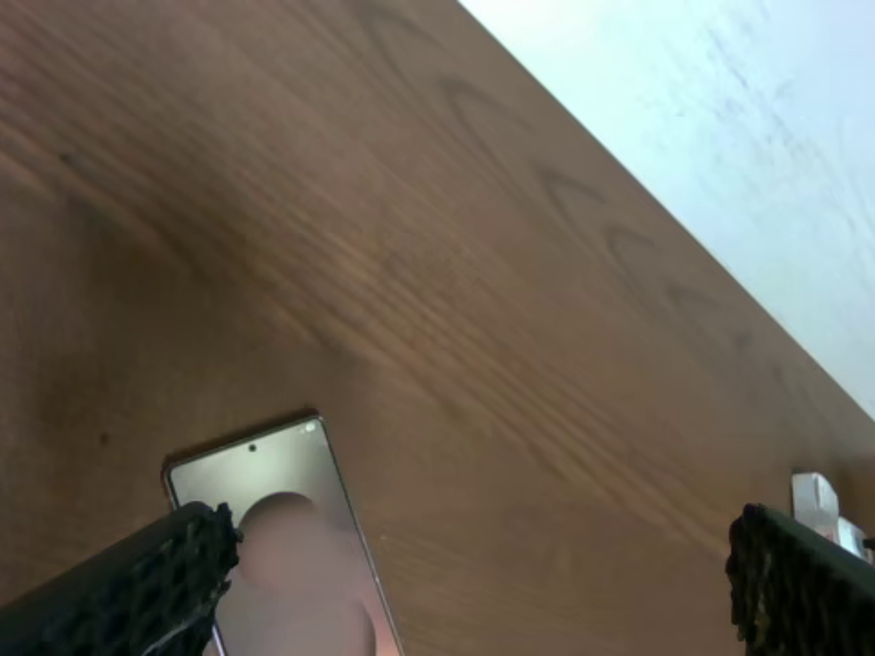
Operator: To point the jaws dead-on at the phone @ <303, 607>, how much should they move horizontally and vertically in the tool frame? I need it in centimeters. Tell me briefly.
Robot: Go 8.3 centimeters left and 16.3 centimeters down.
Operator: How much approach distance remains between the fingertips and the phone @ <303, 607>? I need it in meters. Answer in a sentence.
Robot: The forward distance from the fingertips along the approach axis to the phone @ <303, 607> is 0.117 meters.
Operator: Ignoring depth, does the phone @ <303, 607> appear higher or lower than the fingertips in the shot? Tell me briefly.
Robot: The phone @ <303, 607> is lower in the shot.
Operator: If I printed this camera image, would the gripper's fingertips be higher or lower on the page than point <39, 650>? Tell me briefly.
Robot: In the camera image, the gripper's fingertips appear higher than point <39, 650>.
